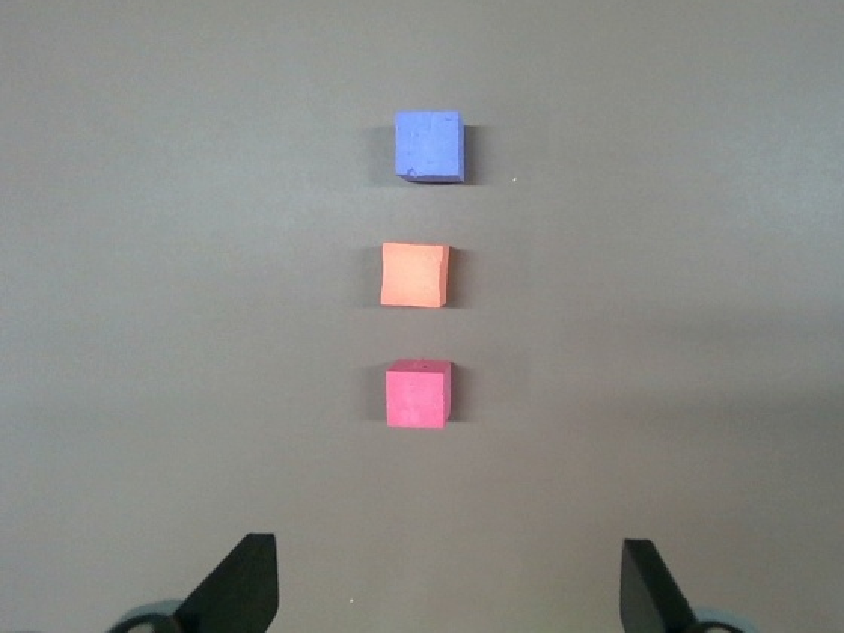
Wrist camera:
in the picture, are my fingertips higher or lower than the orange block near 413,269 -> Lower.
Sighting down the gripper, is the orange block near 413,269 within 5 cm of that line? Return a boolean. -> False
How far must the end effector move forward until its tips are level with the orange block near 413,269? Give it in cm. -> 41.9 cm.
